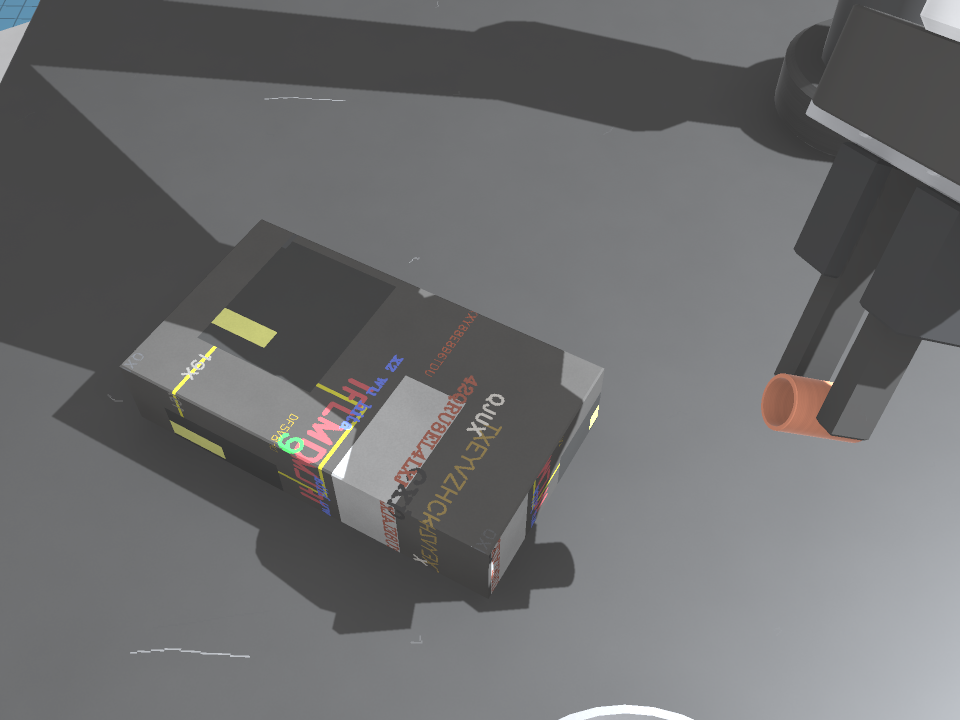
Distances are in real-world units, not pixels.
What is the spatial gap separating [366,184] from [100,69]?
0.188 metres

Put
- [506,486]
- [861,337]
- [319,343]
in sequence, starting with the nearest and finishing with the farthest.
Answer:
[861,337] < [506,486] < [319,343]

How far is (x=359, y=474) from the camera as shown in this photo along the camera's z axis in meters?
0.407

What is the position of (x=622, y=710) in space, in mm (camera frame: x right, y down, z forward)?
(49, 120, 362)

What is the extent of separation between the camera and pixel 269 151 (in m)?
0.576

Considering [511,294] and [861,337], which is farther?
[511,294]

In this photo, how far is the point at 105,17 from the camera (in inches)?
25.58

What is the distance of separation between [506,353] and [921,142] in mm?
197

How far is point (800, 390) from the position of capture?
331 mm

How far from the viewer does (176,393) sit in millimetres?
431

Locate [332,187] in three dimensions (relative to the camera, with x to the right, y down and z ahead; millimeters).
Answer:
(-78, -91, 559)

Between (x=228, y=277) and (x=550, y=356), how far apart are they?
0.147 metres

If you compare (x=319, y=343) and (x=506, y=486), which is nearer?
(x=506, y=486)

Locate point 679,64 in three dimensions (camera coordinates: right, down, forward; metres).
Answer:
(0.117, -0.173, 0.621)

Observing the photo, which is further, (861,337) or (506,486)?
(506,486)

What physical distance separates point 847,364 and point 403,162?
12.22 inches

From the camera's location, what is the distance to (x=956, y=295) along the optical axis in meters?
0.296

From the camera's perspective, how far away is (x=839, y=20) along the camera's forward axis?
542 mm

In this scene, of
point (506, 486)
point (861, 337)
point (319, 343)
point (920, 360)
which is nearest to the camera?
point (861, 337)

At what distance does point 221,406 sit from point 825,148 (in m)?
0.348

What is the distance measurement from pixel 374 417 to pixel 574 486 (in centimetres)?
9.1

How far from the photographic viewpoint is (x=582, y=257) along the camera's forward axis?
0.528m

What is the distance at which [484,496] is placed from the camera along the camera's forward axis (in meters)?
0.402
